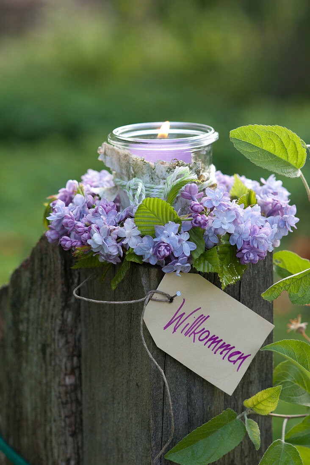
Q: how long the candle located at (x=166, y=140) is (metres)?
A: About 0.084 metres.
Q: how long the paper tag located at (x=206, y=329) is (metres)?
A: About 0.088 metres.
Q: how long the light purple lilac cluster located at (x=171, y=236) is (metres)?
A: About 0.177 metres.
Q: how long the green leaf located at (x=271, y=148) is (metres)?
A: About 0.058 metres.
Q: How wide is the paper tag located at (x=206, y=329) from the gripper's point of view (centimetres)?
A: Approximately 6.1 centimetres.
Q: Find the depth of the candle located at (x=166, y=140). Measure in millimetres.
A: Its depth is about 474 millimetres.
